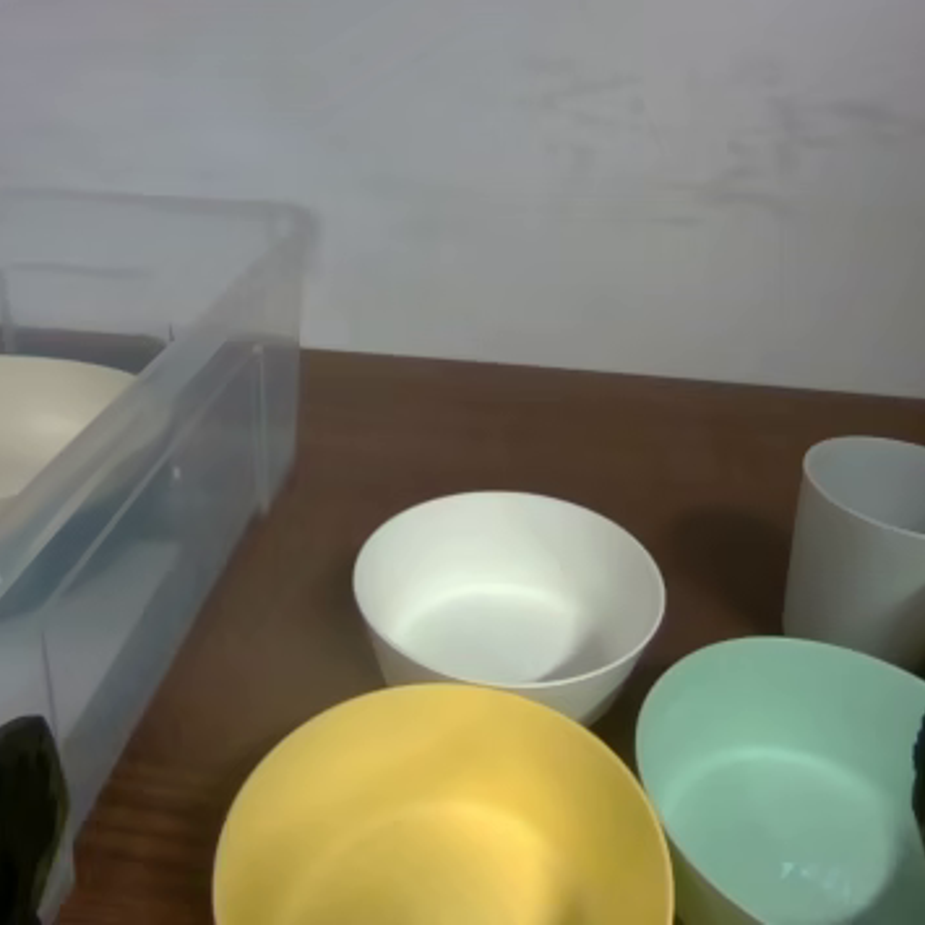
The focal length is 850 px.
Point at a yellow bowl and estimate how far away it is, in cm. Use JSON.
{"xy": [439, 809], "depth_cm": 27.9}
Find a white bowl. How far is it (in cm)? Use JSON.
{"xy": [509, 584], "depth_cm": 38.1}
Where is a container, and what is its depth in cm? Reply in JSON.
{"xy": [126, 282], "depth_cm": 46.1}
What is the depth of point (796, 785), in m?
0.30
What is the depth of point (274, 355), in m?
0.40
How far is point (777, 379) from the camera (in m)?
0.61
